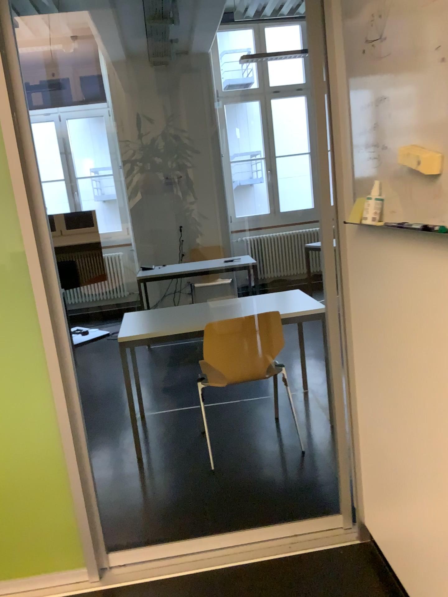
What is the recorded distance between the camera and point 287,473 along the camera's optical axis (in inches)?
99.6

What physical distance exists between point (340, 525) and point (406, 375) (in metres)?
0.94

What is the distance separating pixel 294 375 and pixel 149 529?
1.68 m

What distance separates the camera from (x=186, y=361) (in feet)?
14.9

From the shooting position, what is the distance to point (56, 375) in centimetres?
177

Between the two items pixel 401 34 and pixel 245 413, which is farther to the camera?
pixel 245 413

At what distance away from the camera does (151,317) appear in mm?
2979

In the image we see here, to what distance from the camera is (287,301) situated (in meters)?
2.91

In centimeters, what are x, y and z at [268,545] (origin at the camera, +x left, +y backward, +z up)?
(-18, -200, -102)

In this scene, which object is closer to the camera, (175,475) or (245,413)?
(175,475)

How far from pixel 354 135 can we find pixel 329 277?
0.56 meters

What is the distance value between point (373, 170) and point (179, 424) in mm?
2258

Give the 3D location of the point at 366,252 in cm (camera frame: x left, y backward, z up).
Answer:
(-47, -164, 13)

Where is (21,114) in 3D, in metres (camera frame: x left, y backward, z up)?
(0.67, -1.66, 0.59)

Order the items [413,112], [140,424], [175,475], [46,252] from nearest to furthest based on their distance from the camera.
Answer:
[413,112] → [46,252] → [175,475] → [140,424]

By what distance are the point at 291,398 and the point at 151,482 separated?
3.90 feet

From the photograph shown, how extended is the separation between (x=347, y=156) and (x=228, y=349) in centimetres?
124

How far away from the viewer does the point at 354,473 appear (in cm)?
202

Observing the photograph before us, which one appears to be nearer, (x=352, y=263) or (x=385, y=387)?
(x=385, y=387)

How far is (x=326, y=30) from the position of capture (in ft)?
5.38

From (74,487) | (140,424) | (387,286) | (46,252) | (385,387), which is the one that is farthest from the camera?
(140,424)

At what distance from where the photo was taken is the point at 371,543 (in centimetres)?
194

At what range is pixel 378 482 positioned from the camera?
1781mm
